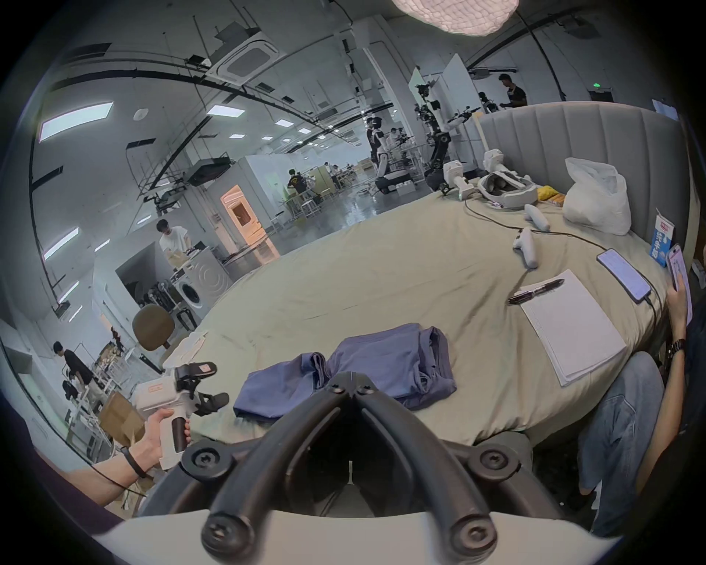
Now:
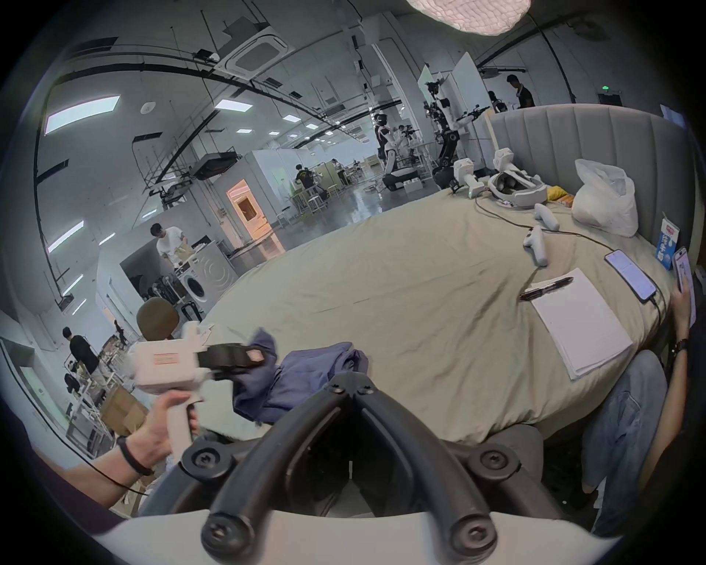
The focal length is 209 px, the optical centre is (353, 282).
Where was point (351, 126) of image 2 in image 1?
[344, 130]
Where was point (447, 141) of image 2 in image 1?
[438, 143]
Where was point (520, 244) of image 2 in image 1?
[509, 246]
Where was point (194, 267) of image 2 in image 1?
[189, 273]
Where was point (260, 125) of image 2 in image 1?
[252, 131]
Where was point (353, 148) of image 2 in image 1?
[346, 152]
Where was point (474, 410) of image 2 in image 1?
[461, 416]
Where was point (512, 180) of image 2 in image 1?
[502, 181]
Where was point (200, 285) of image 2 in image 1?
[196, 291]
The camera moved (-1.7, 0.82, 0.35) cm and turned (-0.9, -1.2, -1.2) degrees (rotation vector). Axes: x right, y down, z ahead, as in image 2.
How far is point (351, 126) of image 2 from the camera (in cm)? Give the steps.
Same point in image 1: (344, 130)
Lens distortion: too large to triangulate
Estimated depth ≈ 591.3 cm
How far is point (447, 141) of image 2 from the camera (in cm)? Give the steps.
Same point in image 1: (438, 143)
Lens distortion: too large to triangulate
Estimated depth ≈ 208.5 cm
